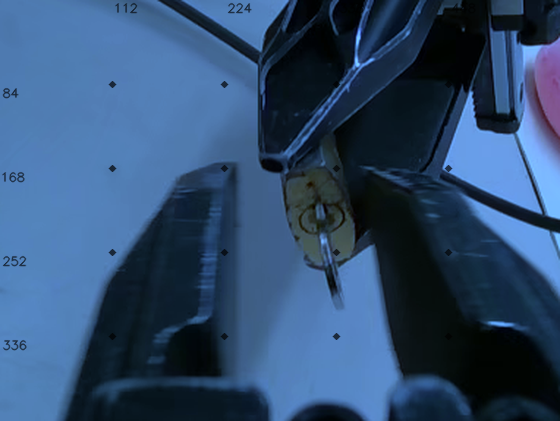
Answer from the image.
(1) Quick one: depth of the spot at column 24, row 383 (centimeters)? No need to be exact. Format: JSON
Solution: {"value_cm": 16}
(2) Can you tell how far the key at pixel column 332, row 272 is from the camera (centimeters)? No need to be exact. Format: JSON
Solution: {"value_cm": 12}
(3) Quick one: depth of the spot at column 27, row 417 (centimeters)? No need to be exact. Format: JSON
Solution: {"value_cm": 15}
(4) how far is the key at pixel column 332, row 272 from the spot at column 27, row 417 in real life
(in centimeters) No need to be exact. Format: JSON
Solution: {"value_cm": 9}
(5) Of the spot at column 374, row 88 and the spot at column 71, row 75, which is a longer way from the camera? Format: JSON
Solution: {"value": "spot at column 71, row 75"}
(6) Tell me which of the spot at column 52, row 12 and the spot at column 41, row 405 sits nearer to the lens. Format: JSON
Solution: {"value": "spot at column 41, row 405"}
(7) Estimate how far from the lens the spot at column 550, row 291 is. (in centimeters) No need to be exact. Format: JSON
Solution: {"value_cm": 7}
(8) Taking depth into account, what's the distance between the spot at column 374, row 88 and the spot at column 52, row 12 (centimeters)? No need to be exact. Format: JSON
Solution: {"value_cm": 15}
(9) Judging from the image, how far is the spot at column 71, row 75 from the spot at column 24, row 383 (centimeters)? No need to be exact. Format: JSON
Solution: {"value_cm": 10}
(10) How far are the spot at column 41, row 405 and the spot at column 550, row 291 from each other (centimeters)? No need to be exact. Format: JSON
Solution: {"value_cm": 13}
